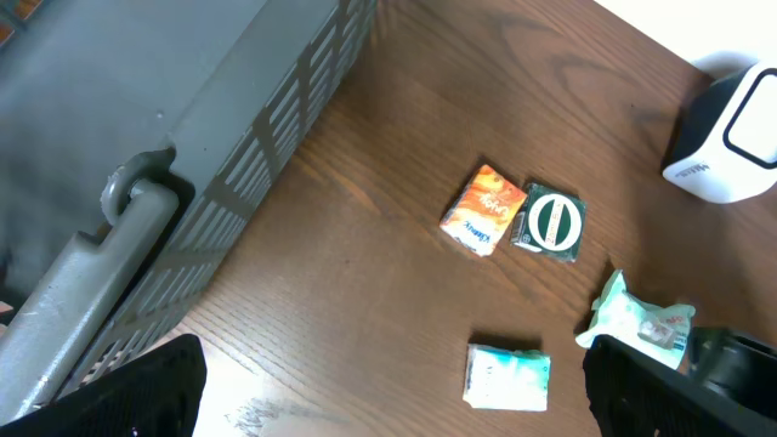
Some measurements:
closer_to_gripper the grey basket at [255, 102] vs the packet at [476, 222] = grey basket
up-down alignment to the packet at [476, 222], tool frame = down by 9.2 cm
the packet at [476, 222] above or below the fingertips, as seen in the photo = above
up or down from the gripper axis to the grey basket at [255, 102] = up
